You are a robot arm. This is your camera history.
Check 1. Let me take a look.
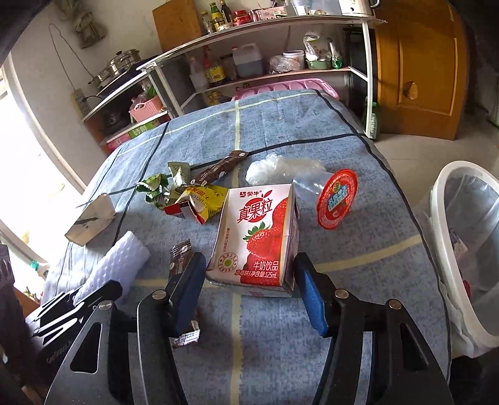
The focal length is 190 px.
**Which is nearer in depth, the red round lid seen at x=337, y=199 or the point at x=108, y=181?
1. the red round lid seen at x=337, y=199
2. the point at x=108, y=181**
1. the red round lid seen at x=337, y=199

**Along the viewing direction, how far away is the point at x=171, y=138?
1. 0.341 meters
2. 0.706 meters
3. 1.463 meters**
1. 0.341 meters

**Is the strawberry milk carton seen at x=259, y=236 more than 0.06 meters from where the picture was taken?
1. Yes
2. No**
1. Yes

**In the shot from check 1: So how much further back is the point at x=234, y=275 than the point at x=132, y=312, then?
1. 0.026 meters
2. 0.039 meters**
2. 0.039 meters

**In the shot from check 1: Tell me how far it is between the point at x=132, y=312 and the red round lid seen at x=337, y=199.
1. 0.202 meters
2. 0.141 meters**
2. 0.141 meters

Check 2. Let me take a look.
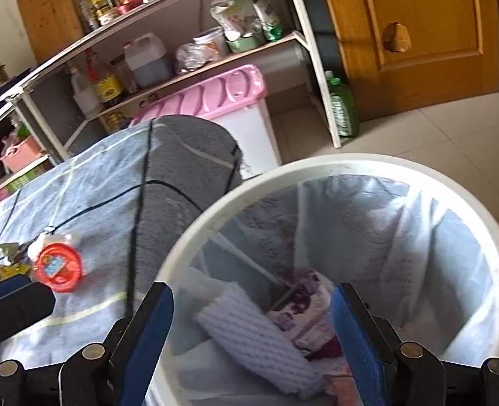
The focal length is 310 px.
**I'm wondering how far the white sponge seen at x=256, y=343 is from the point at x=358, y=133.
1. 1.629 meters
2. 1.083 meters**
2. 1.083 meters

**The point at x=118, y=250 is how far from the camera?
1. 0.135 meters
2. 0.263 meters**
2. 0.263 meters

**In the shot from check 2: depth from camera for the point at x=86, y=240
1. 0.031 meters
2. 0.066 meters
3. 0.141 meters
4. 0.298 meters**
4. 0.298 meters

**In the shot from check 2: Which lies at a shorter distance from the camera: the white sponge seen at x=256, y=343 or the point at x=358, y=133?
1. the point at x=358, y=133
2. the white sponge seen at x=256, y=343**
2. the white sponge seen at x=256, y=343

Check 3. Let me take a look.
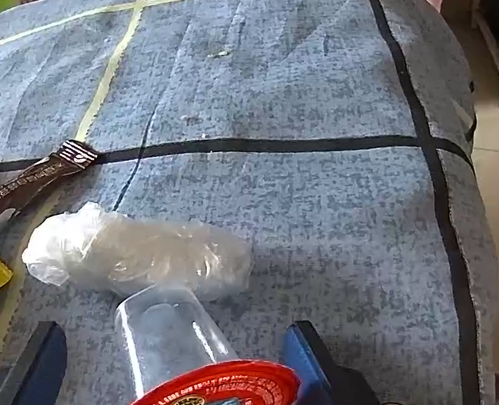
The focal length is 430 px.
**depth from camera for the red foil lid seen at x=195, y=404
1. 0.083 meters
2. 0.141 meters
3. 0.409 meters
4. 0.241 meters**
1. 0.083 meters

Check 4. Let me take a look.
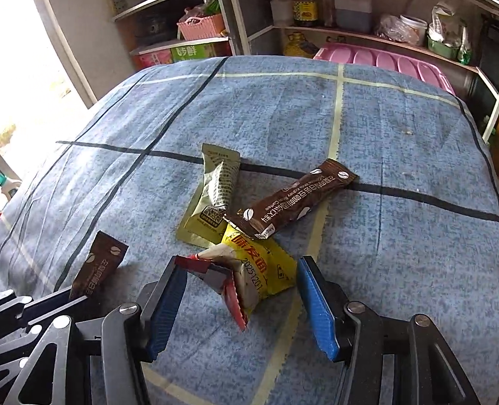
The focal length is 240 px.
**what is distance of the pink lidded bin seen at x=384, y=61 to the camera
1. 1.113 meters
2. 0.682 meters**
2. 0.682 meters

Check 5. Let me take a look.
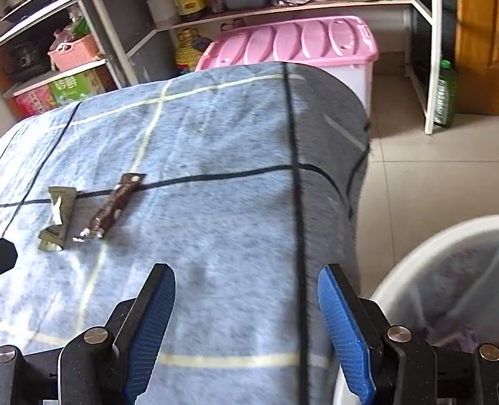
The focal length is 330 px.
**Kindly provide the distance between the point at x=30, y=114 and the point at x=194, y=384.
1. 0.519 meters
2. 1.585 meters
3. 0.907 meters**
2. 1.585 meters

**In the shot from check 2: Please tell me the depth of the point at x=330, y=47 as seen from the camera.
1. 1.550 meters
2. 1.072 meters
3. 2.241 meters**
2. 1.072 meters

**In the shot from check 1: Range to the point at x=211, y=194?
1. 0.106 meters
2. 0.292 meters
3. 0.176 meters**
3. 0.176 meters

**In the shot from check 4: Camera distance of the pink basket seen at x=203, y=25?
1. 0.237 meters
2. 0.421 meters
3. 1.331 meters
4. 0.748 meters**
4. 0.748 meters

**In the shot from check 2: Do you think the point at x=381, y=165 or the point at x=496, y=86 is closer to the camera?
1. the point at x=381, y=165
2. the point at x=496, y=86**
1. the point at x=381, y=165

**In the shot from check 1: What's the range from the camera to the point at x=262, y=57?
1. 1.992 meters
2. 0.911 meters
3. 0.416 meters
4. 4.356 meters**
2. 0.911 meters

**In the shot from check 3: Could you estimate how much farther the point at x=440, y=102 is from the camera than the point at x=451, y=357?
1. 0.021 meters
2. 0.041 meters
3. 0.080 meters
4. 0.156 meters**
3. 0.080 meters

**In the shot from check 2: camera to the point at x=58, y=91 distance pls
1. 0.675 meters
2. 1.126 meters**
2. 1.126 meters

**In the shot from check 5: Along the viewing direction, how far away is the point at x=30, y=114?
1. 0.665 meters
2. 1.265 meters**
2. 1.265 meters

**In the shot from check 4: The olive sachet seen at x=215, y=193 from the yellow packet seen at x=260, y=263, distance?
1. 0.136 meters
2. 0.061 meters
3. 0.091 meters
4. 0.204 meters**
2. 0.061 meters

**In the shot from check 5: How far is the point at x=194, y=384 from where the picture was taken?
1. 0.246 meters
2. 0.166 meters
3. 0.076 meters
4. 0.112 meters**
2. 0.166 meters

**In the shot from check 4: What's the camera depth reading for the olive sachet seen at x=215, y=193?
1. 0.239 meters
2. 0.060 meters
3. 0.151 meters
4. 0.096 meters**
3. 0.151 meters

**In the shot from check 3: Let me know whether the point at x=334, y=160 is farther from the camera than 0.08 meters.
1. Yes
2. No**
1. Yes

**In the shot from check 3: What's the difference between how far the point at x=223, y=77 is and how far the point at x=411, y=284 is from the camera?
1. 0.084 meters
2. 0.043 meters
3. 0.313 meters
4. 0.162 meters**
1. 0.084 meters

